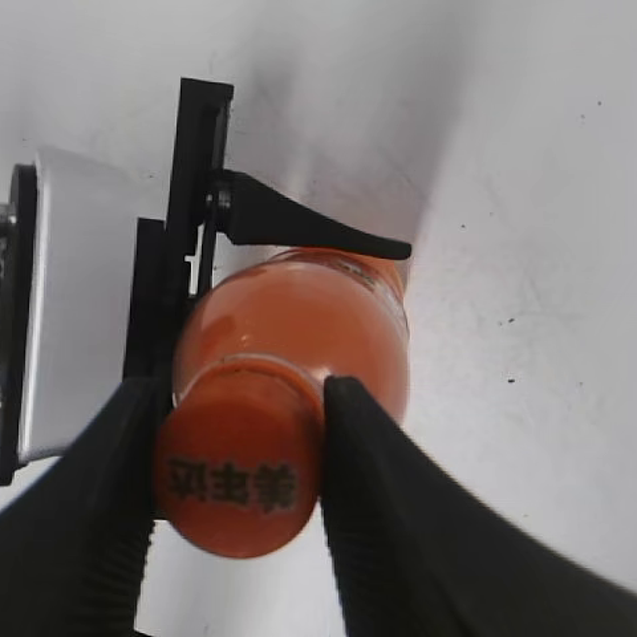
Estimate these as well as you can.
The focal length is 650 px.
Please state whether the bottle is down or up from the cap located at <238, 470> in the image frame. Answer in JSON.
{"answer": "up"}
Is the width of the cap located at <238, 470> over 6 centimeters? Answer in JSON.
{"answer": false}
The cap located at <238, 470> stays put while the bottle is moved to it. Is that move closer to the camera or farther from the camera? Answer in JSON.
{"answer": "closer"}
